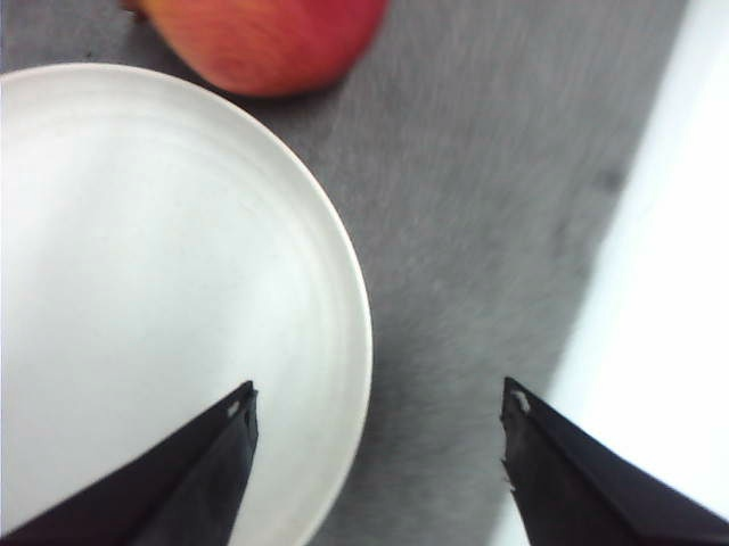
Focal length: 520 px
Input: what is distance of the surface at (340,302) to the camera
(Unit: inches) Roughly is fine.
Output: approx. 8 inches
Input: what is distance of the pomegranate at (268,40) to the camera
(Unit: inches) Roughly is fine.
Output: approx. 6 inches
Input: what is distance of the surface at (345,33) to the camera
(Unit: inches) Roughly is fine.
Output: approx. 6 inches
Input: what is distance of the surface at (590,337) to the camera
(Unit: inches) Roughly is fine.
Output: approx. 8 inches
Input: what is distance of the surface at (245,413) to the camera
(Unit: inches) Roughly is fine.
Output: approx. 4 inches
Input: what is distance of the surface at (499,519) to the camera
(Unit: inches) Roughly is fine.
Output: approx. 8 inches
